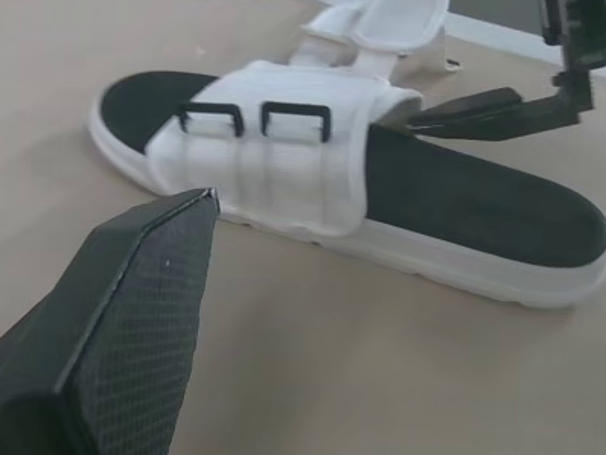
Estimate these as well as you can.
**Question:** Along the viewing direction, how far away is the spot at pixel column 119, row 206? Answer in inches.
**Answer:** The spot at pixel column 119, row 206 sits about 9.8 inches away.

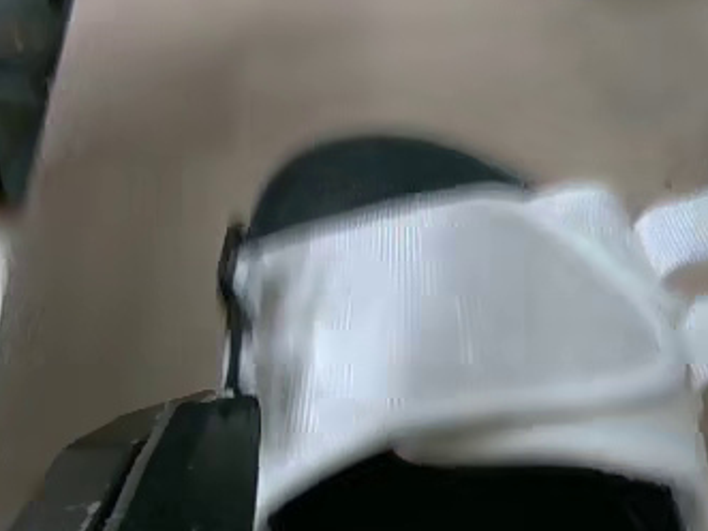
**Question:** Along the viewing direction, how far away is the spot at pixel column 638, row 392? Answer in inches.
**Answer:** The spot at pixel column 638, row 392 sits about 5.3 inches away.

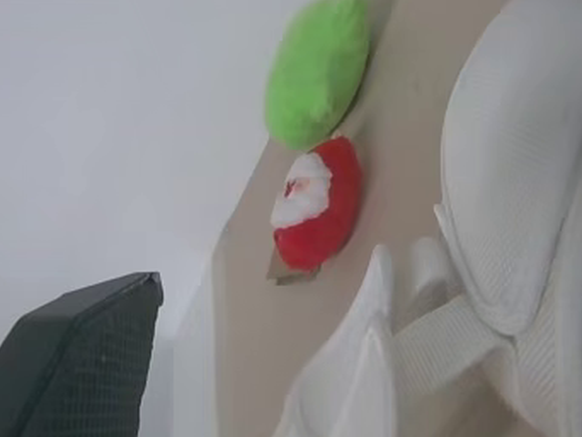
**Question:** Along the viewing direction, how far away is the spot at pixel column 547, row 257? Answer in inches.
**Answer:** The spot at pixel column 547, row 257 sits about 5.4 inches away.

